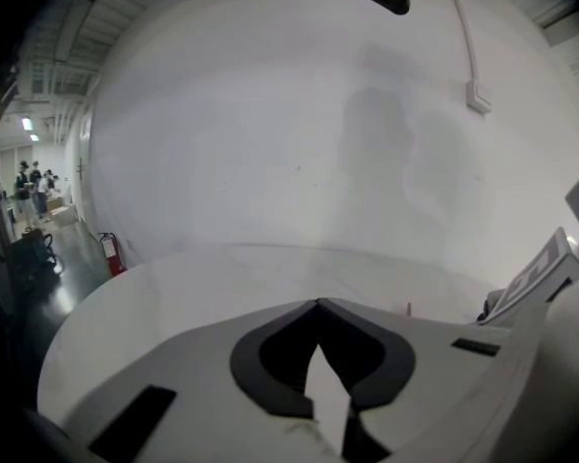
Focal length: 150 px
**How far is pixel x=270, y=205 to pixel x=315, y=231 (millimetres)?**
Approximately 153 mm

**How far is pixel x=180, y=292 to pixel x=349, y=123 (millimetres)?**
Approximately 506 mm

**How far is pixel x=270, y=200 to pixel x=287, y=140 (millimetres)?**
Approximately 172 mm

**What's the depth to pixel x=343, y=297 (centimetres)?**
Approximately 25.9 cm

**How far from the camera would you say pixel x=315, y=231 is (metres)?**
Approximately 0.436 m

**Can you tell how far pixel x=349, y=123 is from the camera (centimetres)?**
Approximately 31.8 cm

